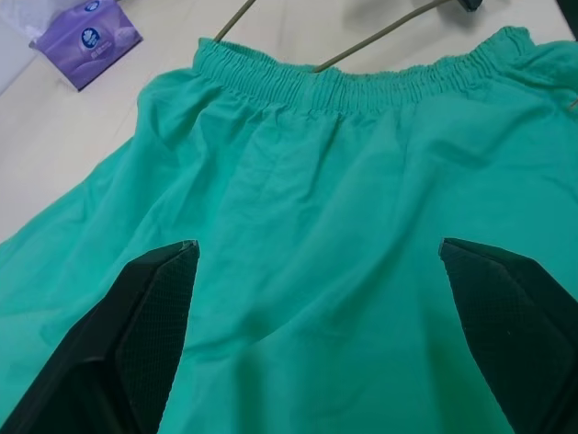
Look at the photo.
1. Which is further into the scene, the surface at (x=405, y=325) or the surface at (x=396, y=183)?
surface at (x=396, y=183)
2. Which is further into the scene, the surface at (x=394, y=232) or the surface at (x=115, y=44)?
surface at (x=115, y=44)
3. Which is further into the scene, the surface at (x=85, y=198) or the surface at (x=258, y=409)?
surface at (x=85, y=198)
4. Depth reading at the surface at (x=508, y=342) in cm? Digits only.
7
